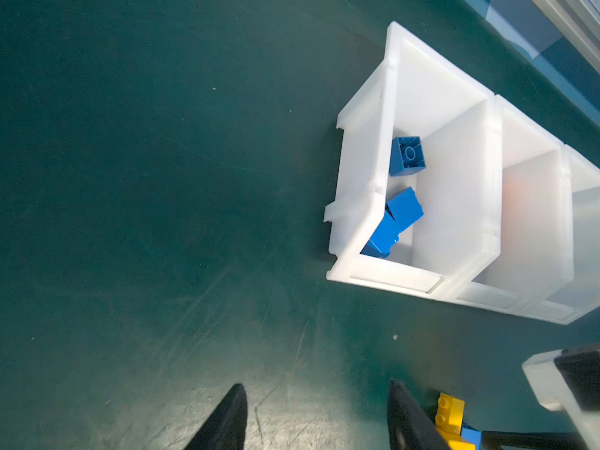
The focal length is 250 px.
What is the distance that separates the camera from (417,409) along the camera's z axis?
0.235 ft

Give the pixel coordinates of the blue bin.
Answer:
(362,175)

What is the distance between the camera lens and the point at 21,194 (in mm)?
166

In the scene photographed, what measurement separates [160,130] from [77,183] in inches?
2.41

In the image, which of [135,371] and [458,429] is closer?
[135,371]

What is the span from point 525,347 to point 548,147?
0.790ft

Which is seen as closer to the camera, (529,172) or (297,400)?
(297,400)

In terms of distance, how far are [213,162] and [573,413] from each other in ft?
0.932

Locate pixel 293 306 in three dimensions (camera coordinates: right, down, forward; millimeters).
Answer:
(-5, 66, 212)

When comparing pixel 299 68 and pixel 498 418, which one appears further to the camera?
pixel 498 418

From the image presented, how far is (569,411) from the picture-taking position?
134 millimetres

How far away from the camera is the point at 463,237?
0.210 meters

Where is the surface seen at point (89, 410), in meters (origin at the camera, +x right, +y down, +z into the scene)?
(-0.130, 0.108, 0.160)

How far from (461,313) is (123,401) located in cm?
32.4

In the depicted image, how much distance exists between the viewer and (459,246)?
211 millimetres

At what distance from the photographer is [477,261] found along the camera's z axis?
20.1 centimetres

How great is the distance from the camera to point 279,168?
0.225m

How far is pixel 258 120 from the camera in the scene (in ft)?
0.738
